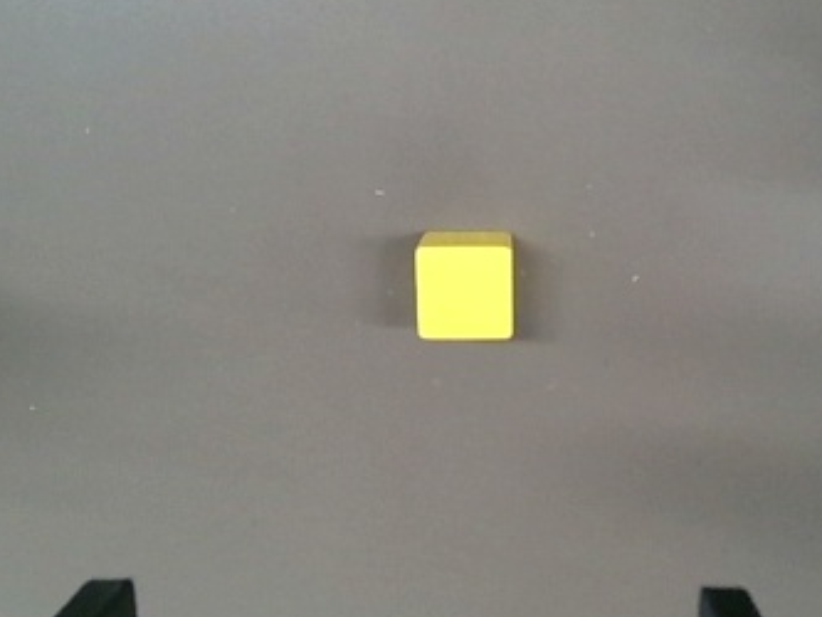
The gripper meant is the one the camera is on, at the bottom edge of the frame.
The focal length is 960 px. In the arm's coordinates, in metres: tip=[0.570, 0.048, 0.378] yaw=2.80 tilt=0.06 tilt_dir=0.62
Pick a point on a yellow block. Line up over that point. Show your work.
Yellow block: at (460, 265)
Going straight down, the gripper lands at: (485, 272)
Offset right in the picture: about -0.013 m
Offset up in the picture: about 0.004 m
Picture right, in the arm's axes = (cos(yaw), sin(yaw)) = (cos(2.80), sin(2.80)) = (-0.942, 0.335)
Picture up, in the arm's axes = (-sin(yaw), cos(yaw)) = (-0.335, -0.942)
Move = offset right * picture right + offset up * picture up = -0.013 * (-0.942, 0.335) + 0.004 * (-0.335, -0.942) = (0.011, -0.008) m
Goal = tip + move = (0.570, 0.048) + (0.011, -0.008) = (0.581, 0.040) m
Length of the move = sqrt(0.011^2 + (-0.008)^2) = 0.014 m
Lined up before moving (within 0.02 m)? 0.014 < 0.02, so yes
